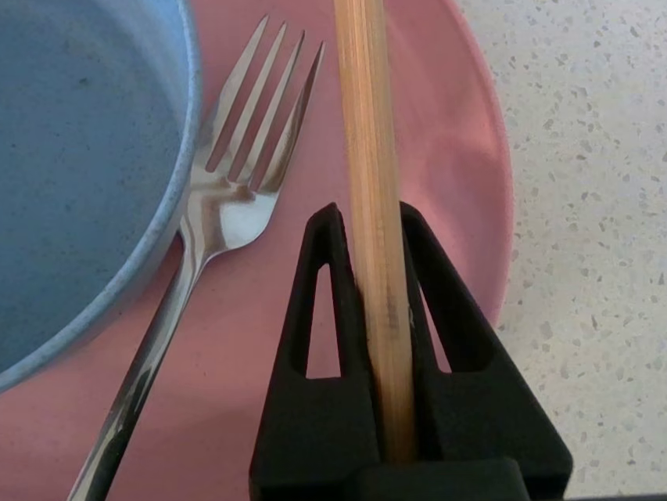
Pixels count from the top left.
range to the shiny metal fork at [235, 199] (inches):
5.8
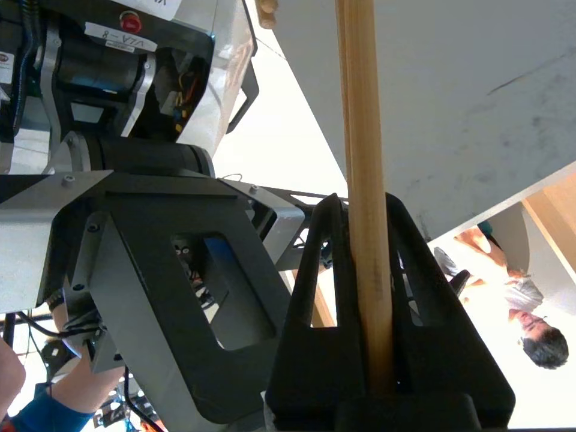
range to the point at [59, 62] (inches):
26.3
